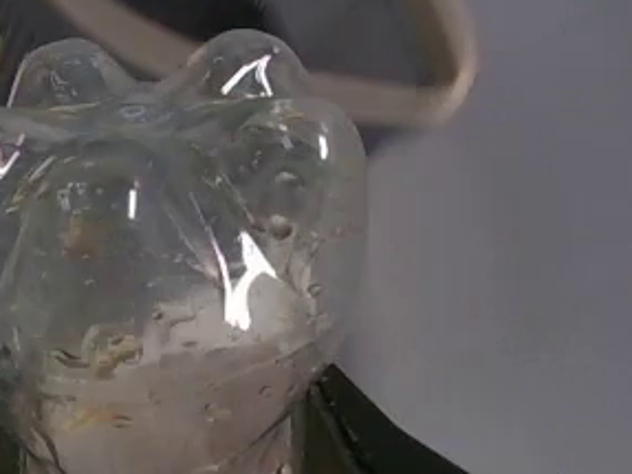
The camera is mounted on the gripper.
Q1. For the log: distance between point column 263, row 9 and point column 146, row 373, in cm?
A1. 49.1

Q2. Does point column 423, row 411 or point column 146, row 373 sit farther from the camera?
A2. point column 423, row 411

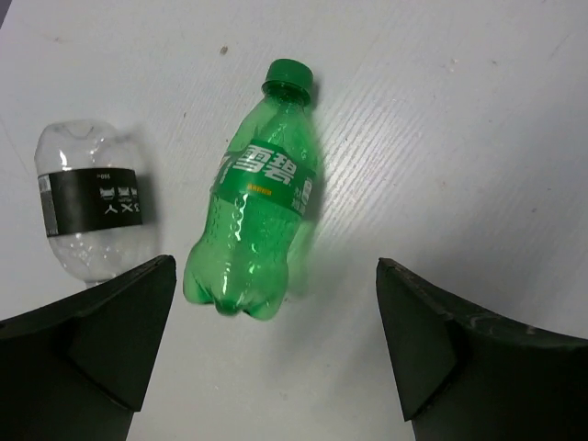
Q3. For the log: distance between point column 406, row 287 and point column 319, row 84, in cm?
A3. 17.7

Q4. Does point column 46, row 264 or point column 319, row 84 sit farther from the camera?
A4. point column 46, row 264

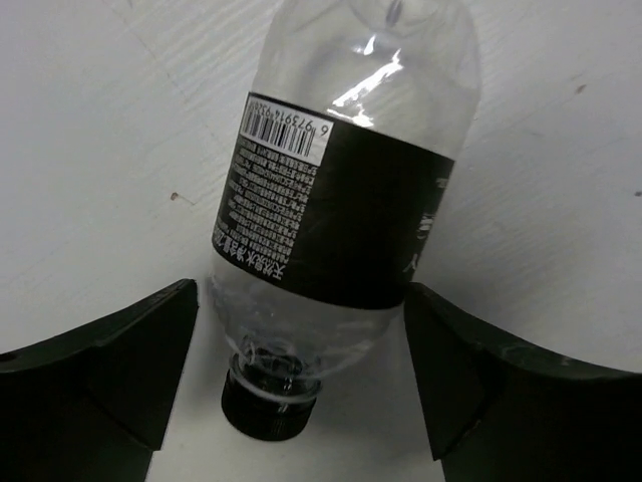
Q5. For the log: distance between point column 465, row 328 and point column 518, row 60, in cm?
A5. 9.7

Q6. Does point column 499, row 305 or point column 260, row 354 sit farther from the camera?
A6. point column 499, row 305

